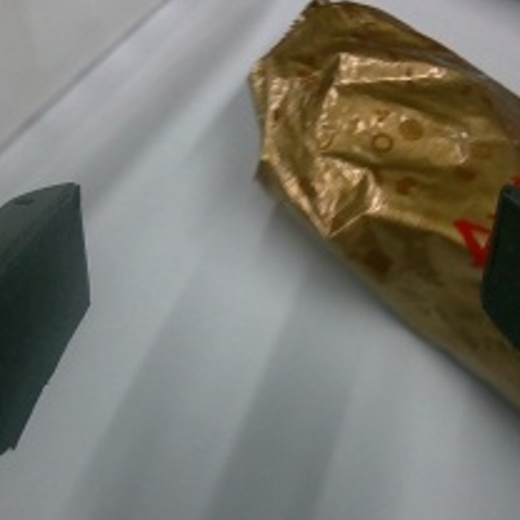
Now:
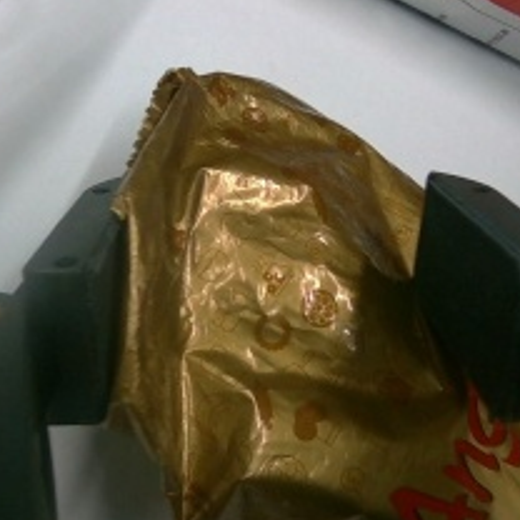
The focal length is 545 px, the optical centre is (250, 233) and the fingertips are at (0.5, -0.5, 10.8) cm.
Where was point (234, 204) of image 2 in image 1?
[356, 72]
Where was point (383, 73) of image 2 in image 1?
[465, 24]
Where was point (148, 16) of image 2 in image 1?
out of view
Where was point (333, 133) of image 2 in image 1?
[426, 41]
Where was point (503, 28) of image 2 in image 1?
out of view
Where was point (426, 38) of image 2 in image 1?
[500, 2]
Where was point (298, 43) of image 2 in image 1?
[400, 3]
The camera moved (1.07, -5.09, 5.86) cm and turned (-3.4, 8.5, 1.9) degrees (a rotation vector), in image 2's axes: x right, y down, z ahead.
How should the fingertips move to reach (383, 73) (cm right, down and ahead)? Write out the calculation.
Match in image 1: (465, 24)
Lens distortion: small
With the camera's turn undone = (465, 24) rotated by (3.4, -8.5, -1.9) degrees = (373, -9)
Shift in y = -9 − 73 = -82 px
Pixels from centre = -9 − 233 = -242 px
Depth = (focal length × move down − pixels from centre × move ahead) / shift = (545 × (-5.09) − (-242) × 5.86) / (-82) = (-2774.05 − (-1418.12)) / (-82) = -1355.93 / (-82) = 16.5 cm
Right of the camera = (x − centre x) × depth / focal length = (383 − 250) × 16.5 / 545 = 4.0 cm
Down from the camera = (y − centre y) × depth / focal length = (73 − 233) × 16.5 / 545 = -4.8 cm
From the fingertips = (right, down, depth) − fingertips = (4.0, -4.8, 16.5) − (0.5, -0.5, 10.8) = (3.5, -4.3, 5.7) cm
Would closing now pinch that exact spot? no
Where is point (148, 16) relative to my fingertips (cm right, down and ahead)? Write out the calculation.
Match in image 1: out of view, so can't triangulate
Estimated depth ≈ 14.9 cm
Right of the camera = (x − centre x) × depth / focal length = (148 − 250) × 14.9 / 545 = -2.8 cm
Down from the camera = (y − centre y) × depth / focal length = (16 − 233) × 14.9 / 545 = -5.9 cm
From the fingertips = (right, down, depth) − fingertips = (-2.8, -5.9, 14.9) − (0.5, -0.5, 10.8) = (-3.3, -5.4, 4.1) cm
Would closing now pinch that exact spot? no
